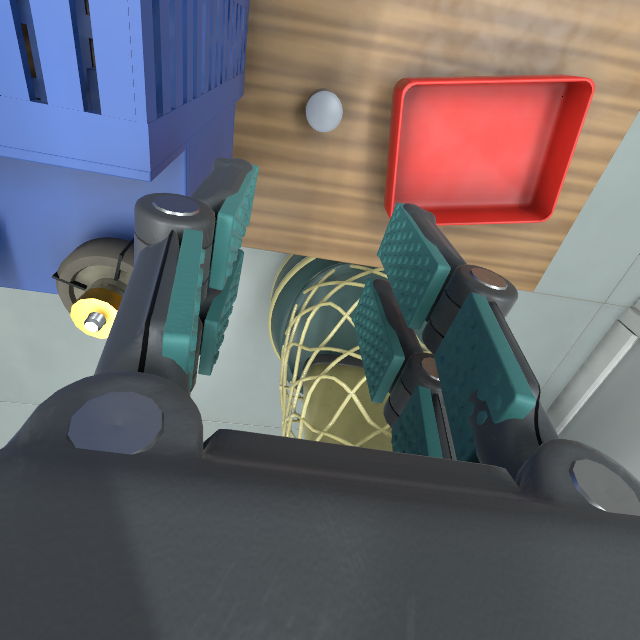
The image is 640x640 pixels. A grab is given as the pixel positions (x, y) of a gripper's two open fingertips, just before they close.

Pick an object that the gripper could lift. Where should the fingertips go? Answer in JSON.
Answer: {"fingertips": [[296, 119], [350, 97]]}

